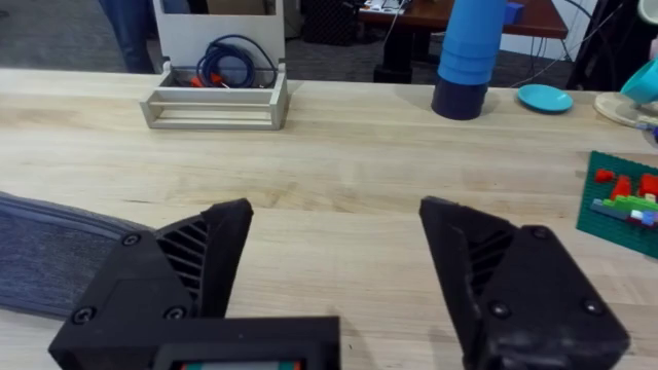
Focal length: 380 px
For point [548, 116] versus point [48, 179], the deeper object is point [548, 116].
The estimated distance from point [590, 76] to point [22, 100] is 257.3 cm.
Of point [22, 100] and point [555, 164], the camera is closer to point [555, 164].
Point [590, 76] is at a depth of 216.9 cm.
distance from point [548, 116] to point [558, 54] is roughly 264.2 cm
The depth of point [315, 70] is 273.8 cm.
